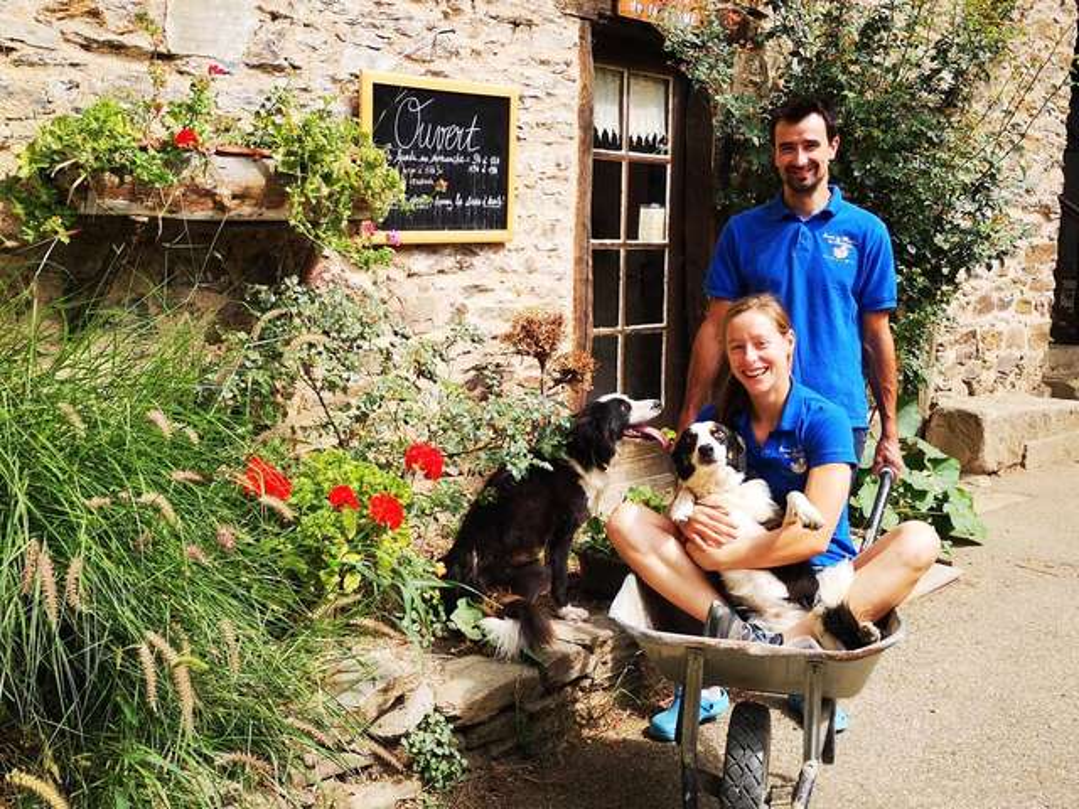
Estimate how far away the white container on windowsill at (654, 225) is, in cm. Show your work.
Edges: (652, 203), (652, 243)
True size: about 20.2 cm
Apparent size = 243 - 203 = 40 px
Focal length: about 1180 px
Distance = focal length * true size / apparent size = 1180 * 20.2 / 40 = 595.9 cm
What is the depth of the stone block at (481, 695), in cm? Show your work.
Edges: (434, 688), (540, 687)
True size: about 31.6 cm
Apparent size = sqrt((540 - 434)^2 + (688 - 687)^2) = 106 px
Distance = focal length * true size / apparent size = 1180 * 31.6 / 106 = 351.8 cm
